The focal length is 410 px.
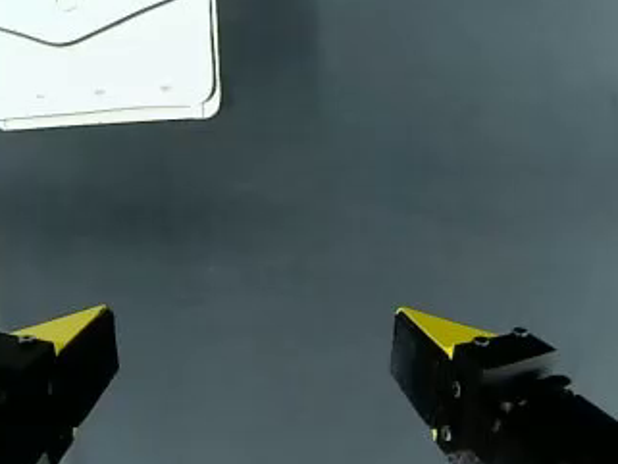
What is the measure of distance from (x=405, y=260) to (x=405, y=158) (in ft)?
0.28

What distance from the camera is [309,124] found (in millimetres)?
310

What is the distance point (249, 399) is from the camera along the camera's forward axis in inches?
13.54

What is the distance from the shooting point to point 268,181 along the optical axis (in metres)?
0.31

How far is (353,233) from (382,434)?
21.0 cm

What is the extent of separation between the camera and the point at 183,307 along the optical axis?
1.055 feet

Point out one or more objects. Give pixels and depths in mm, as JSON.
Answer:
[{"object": "handbag", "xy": [99, 24], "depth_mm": 213}]

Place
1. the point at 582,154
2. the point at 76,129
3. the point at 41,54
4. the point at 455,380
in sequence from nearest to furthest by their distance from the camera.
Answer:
the point at 455,380, the point at 41,54, the point at 76,129, the point at 582,154

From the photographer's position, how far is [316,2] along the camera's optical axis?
0.29 m

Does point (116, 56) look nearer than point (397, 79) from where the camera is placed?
Yes

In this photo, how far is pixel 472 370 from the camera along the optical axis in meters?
0.09

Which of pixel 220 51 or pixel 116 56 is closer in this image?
pixel 116 56

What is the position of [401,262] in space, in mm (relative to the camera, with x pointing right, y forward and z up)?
(78, 339, -27)

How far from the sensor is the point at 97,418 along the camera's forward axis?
330 millimetres

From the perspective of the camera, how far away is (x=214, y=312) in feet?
1.07

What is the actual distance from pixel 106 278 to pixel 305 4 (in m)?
0.28

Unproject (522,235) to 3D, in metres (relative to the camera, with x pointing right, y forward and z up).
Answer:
(0.206, 0.354, -0.010)

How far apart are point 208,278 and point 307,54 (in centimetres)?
19.5
